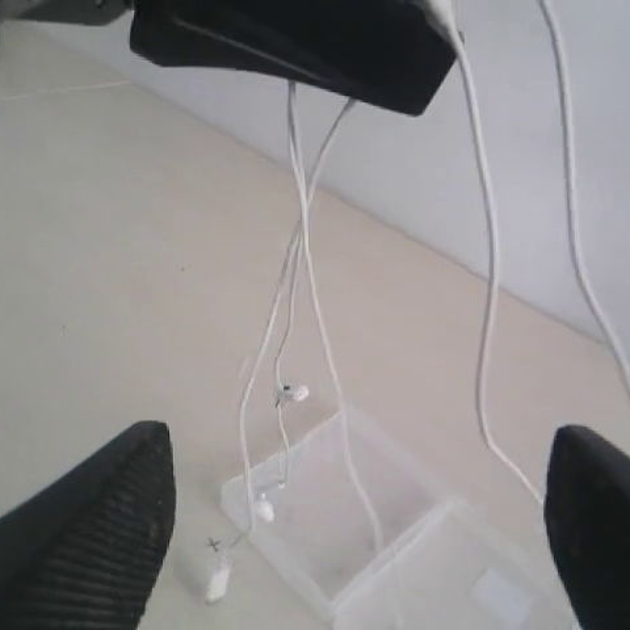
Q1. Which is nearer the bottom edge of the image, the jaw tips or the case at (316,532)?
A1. The case at (316,532).

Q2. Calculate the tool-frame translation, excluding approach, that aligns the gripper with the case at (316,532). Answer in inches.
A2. 0.9 in left, then 7.8 in down.

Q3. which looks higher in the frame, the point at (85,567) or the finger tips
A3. The finger tips.

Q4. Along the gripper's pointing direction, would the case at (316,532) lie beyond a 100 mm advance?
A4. Yes.

